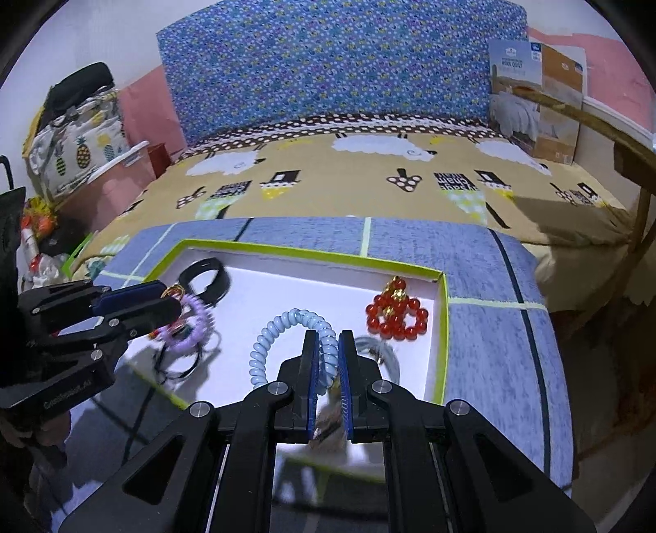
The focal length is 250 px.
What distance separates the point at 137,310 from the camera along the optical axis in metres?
0.120

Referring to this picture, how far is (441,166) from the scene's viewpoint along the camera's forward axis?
0.579m

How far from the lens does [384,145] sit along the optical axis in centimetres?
74.0

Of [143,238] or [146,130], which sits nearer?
[143,238]

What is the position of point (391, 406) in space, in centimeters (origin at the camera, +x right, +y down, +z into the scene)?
(1.9, 3.9, 6.6)

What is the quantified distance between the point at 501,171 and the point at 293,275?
2.257 feet

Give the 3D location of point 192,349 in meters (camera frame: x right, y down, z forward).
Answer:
(-0.115, 0.064, 0.189)

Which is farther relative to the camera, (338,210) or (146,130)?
(146,130)

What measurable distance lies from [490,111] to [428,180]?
0.909 meters

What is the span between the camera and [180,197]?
0.623 meters

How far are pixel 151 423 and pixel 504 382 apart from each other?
27.4 cm

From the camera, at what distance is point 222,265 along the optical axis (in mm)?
241

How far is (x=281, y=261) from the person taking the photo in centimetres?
23.2

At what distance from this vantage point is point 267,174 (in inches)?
24.76

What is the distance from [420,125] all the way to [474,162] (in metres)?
0.447

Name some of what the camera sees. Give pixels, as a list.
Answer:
- red bead bracelet (396, 316)
- light-blue spiral bracelet (271, 332)

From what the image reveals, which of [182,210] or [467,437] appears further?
[182,210]

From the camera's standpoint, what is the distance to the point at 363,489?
108mm
